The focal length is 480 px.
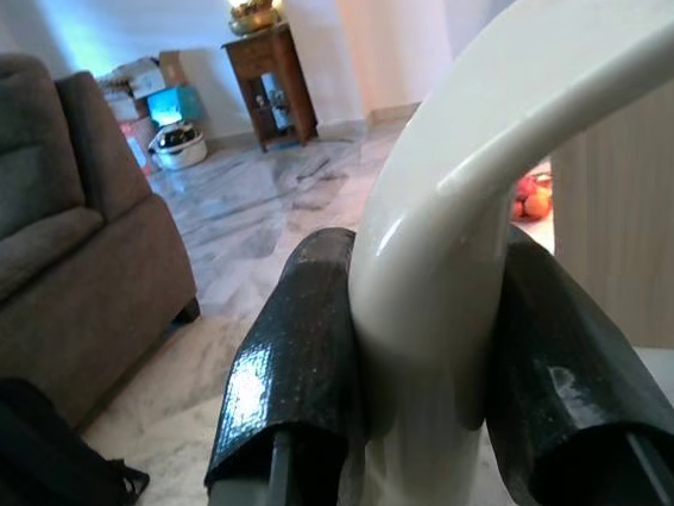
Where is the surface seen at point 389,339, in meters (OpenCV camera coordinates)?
(0.007, 0.012, 0.066)

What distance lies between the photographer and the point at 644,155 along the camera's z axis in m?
0.828

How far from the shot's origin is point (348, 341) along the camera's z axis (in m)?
0.068

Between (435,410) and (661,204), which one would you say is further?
(661,204)

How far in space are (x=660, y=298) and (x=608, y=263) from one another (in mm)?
128

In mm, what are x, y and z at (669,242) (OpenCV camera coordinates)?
(632, -20, 889)

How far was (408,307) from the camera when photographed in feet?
0.203

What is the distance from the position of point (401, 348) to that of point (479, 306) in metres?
0.012

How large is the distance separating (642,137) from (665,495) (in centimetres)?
90.9

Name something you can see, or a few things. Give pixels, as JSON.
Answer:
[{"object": "dustpan handle", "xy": [451, 232]}]

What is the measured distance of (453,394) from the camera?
0.069 m

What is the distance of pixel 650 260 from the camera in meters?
0.922

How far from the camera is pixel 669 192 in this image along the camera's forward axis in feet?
2.767

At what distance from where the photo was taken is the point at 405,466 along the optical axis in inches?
3.19

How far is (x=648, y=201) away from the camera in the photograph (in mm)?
865

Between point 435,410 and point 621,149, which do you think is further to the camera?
point 621,149

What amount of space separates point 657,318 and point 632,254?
171 mm
